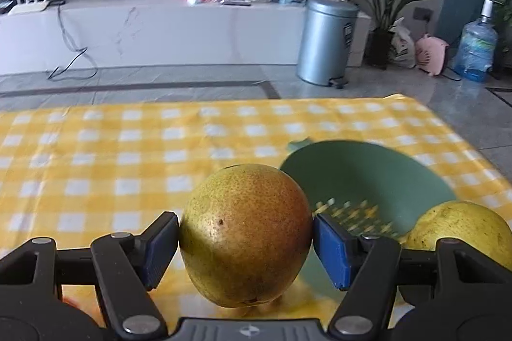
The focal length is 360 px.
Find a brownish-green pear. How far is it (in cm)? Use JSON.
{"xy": [245, 239], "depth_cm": 12.6}
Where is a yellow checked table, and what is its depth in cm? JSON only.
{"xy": [5, 179], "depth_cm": 39.0}
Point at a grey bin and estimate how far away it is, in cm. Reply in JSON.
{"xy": [327, 40], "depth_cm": 161.2}
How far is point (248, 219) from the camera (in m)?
0.13
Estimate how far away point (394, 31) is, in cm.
203.3
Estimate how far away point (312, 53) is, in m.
1.68
